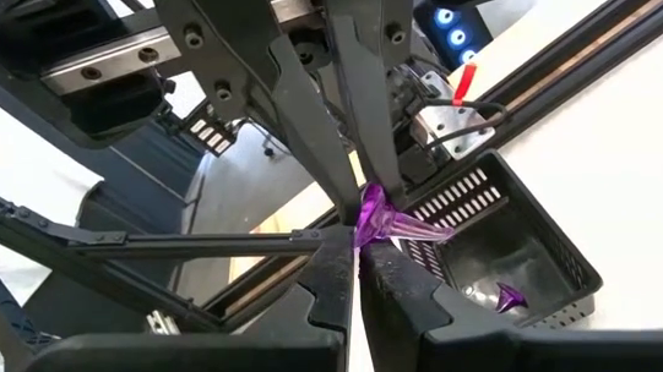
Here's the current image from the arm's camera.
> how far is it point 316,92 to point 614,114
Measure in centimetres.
36.5 cm
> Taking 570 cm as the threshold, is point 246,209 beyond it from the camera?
no
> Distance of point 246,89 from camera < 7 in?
yes
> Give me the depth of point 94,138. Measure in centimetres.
15.0 cm
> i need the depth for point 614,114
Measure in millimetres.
361 mm
